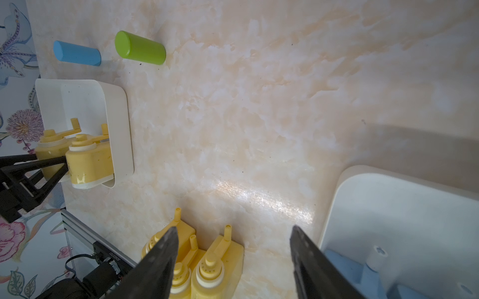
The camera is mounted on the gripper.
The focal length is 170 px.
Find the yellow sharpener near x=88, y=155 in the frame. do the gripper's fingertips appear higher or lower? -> In the frame, the gripper's fingertips appear lower than the yellow sharpener near x=88, y=155.
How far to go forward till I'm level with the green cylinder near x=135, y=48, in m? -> The gripper's remaining advance to be level with the green cylinder near x=135, y=48 is 0.18 meters.
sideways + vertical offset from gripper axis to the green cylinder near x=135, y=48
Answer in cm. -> The sideways and vertical offset from the gripper's axis to the green cylinder near x=135, y=48 is 13 centimeters left and 9 centimeters up.
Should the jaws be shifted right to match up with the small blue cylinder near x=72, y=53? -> no
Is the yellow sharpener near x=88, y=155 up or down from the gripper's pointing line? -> To aim directly at the yellow sharpener near x=88, y=155, the end effector must shift, in its own frame, down.
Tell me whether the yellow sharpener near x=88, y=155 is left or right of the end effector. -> The yellow sharpener near x=88, y=155 is positioned to the gripper's left.
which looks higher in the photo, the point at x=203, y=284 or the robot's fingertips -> In the photo, the robot's fingertips appear higher than the point at x=203, y=284.
